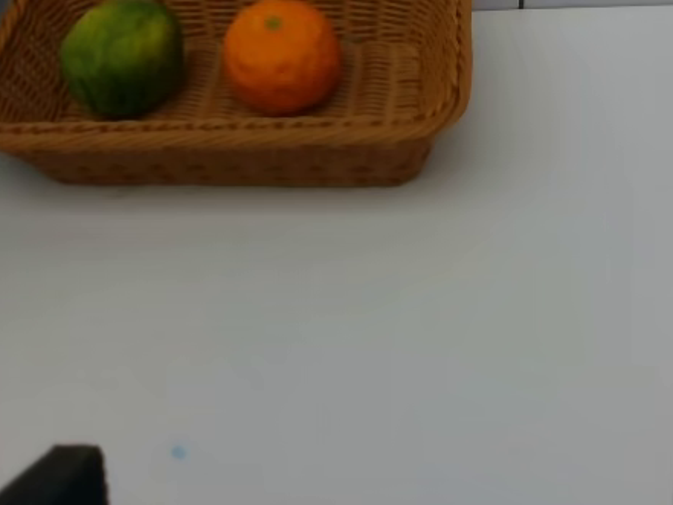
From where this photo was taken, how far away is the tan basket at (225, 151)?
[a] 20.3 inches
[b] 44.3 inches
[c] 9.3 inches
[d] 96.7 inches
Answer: [a] 20.3 inches
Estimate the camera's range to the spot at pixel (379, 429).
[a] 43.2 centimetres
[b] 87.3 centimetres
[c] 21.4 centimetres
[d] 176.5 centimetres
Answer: [a] 43.2 centimetres
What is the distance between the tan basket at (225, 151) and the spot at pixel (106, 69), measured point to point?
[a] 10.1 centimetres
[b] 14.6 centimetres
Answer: [a] 10.1 centimetres
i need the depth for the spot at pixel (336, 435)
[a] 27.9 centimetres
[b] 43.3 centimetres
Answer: [b] 43.3 centimetres
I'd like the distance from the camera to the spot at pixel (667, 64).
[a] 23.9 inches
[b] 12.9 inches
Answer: [a] 23.9 inches
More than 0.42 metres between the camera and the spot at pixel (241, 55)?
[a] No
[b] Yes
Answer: [b] Yes
